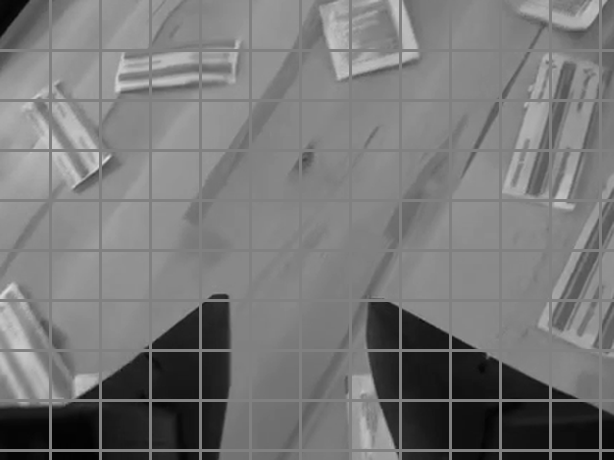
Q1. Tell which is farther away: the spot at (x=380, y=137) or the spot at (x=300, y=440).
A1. the spot at (x=380, y=137)

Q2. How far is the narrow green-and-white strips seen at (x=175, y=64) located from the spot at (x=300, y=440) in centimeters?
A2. roughly 25.1 centimetres

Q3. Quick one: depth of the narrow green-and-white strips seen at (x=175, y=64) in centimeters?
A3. roughly 31.1 centimetres

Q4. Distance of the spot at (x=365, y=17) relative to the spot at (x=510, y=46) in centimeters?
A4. roughly 8.8 centimetres

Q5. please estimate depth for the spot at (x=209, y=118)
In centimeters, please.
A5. roughly 29.5 centimetres

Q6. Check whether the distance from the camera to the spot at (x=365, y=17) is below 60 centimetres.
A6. yes

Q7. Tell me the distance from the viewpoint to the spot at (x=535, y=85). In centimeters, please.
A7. roughly 27.1 centimetres

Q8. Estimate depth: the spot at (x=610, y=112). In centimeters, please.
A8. roughly 26.2 centimetres

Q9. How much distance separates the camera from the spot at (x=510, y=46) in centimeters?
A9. roughly 28.3 centimetres

